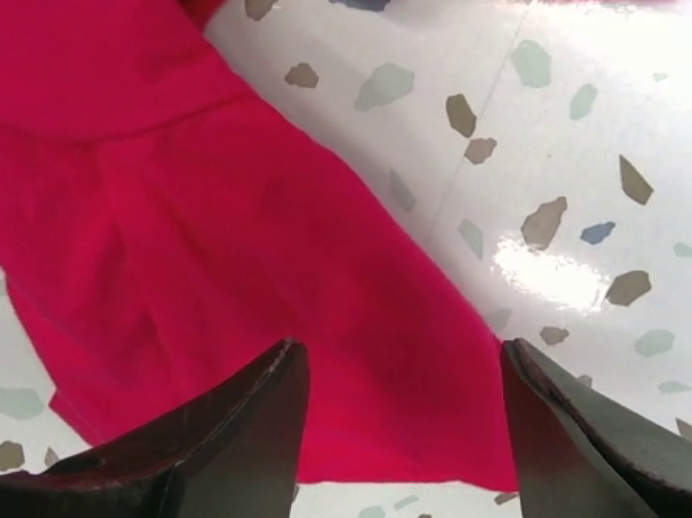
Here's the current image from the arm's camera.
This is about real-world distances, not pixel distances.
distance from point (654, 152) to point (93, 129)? 0.178 meters
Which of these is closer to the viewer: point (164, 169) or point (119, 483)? point (119, 483)
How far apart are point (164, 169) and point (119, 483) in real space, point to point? 0.150 meters
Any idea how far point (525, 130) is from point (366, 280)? 0.071 meters
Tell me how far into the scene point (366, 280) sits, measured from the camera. 0.203 meters
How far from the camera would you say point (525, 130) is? 0.192 meters
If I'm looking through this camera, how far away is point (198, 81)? 0.191 meters
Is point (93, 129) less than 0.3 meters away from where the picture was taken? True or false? true
